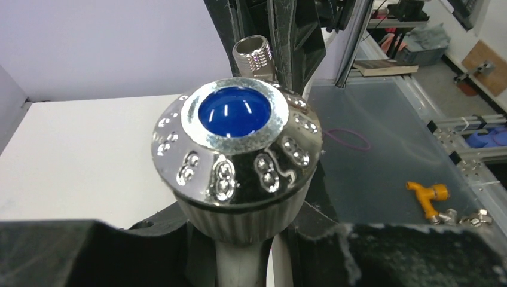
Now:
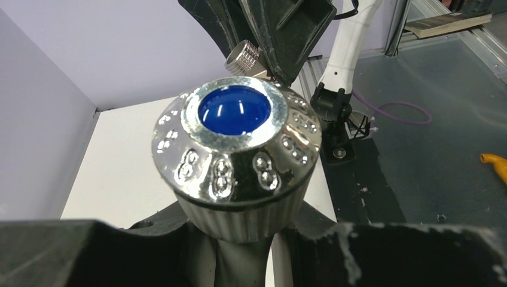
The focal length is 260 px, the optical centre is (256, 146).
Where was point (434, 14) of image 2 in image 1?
[375, 57]
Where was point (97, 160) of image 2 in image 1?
[22, 157]
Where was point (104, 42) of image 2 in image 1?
[50, 27]
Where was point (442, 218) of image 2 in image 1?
hidden
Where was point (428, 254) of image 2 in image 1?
on the gripper
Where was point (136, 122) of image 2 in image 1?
[77, 119]
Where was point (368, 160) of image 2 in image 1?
[315, 180]
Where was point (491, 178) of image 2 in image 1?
[413, 203]
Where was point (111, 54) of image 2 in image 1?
[57, 41]
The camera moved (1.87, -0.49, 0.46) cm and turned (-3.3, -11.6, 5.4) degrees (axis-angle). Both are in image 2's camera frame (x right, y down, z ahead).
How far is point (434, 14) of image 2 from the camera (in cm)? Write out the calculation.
Same point in image 1: (375, 57)
Lens distortion: small
Without the rotation = (375, 57) rotated by (3.3, 11.6, -5.4) degrees = (439, 12)
Parallax in x = 439 - 434 = 5 px, too small to triangulate
Depth ~ 91.1 cm
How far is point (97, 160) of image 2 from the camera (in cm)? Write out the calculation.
Same point in image 1: (22, 157)
Lens distortion: small
Without the rotation = (22, 157) rotated by (3.3, 11.6, -5.4) degrees = (105, 158)
Parallax in x = 105 - 97 = 8 px, too small to triangulate
Depth ~ 77.0 cm
